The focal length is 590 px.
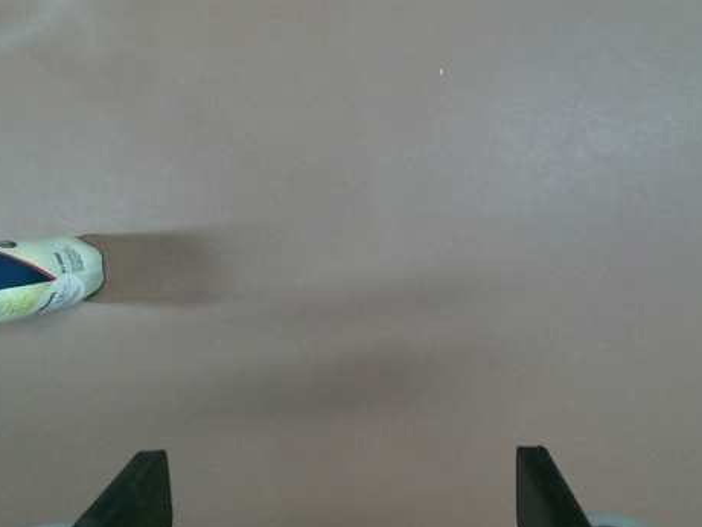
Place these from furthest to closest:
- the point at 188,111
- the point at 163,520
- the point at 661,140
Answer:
the point at 188,111
the point at 661,140
the point at 163,520

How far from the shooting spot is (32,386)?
68.2 cm

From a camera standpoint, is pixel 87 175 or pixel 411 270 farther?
pixel 87 175

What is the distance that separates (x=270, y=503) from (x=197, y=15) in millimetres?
512

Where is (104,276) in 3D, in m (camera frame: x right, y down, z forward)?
(-0.264, 0.013, 0.646)

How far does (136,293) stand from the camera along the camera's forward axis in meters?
0.643

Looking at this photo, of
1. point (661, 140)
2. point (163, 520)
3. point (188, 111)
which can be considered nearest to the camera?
point (163, 520)

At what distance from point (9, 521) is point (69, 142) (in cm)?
44.3

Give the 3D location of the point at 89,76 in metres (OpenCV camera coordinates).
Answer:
(-0.277, -0.198, 0.630)

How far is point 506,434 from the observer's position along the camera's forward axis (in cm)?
57.3

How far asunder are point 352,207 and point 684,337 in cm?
33.5

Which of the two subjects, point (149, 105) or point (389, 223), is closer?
point (389, 223)

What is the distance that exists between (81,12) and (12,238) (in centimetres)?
25.7

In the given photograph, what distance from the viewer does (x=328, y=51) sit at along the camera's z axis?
22.56 inches

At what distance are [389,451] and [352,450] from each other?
0.124ft

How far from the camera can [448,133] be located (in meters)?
0.556

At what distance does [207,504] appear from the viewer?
650 millimetres

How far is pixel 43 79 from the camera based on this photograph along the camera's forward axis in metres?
0.641

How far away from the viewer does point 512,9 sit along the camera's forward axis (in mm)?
532

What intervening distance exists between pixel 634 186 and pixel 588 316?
0.417ft

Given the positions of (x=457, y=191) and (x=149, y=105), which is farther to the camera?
(x=149, y=105)

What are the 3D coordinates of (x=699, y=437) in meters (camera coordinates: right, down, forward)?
(0.325, 0.163, 0.534)

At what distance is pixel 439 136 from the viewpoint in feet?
1.831
